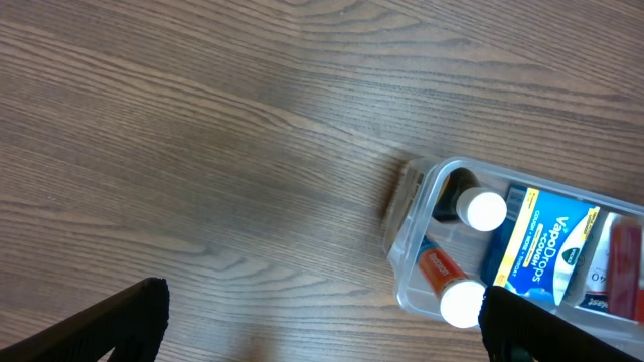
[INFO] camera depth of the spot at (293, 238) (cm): 34.9
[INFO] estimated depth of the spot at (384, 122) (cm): 33.4
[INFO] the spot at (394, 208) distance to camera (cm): 33.9
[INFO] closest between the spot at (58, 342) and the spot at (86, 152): spot at (58, 342)
